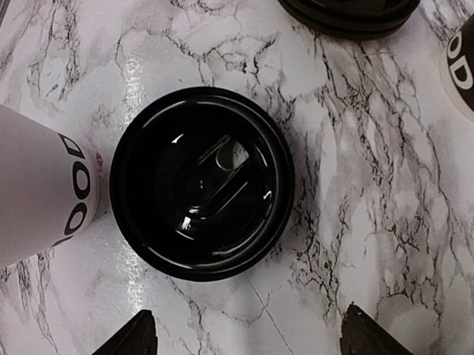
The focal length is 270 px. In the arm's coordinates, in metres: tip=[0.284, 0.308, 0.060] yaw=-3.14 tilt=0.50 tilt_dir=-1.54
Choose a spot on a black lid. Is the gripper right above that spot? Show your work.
Black lid: at (202, 168)
Going straight down, the gripper lands at: (250, 287)
Error right in the image ≈ -0.023 m
Error up in the image ≈ 0.064 m
Image right, in the arm's axes = (cos(yaw), sin(yaw)) = (cos(-3.14), sin(-3.14)) = (-1.000, -0.002)
Image up, in the arm's axes = (-sin(yaw), cos(yaw)) = (0.002, -1.000)
Move = error right * image right + error up * image up = -0.023 * (-1.000, -0.002) + 0.064 * (0.002, -1.000) = (0.023, -0.064) m
Goal = tip + move = (0.284, 0.308) + (0.023, -0.064) = (0.307, 0.244) m
Length of the move = sqrt(0.023^2 + (-0.064)^2) = 0.068 m
Lined up (within 0.02 m)? 0.068 >= 0.02, so no
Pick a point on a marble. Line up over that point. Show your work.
Marble: at (396, 228)
Going straight down, the gripper lands at: (250, 287)
Error right in the image ≈ 0.085 m
Error up in the image ≈ 0.030 m
Image right, in the arm's axes = (cos(yaw), sin(yaw)) = (cos(-3.14), sin(-3.14)) = (-1.000, -0.002)
Image up, in the arm's axes = (-sin(yaw), cos(yaw)) = (0.002, -1.000)
Move = error right * image right + error up * image up = 0.085 * (-1.000, -0.002) + 0.030 * (0.002, -1.000) = (-0.085, -0.030) m
Goal = tip + move = (0.284, 0.308) + (-0.085, -0.030) = (0.199, 0.278) m
Length of the move = sqrt((-0.085)^2 + (-0.030)^2) = 0.090 m
Lined up before the move (within 0.02 m)? 0.090 >= 0.02, so no
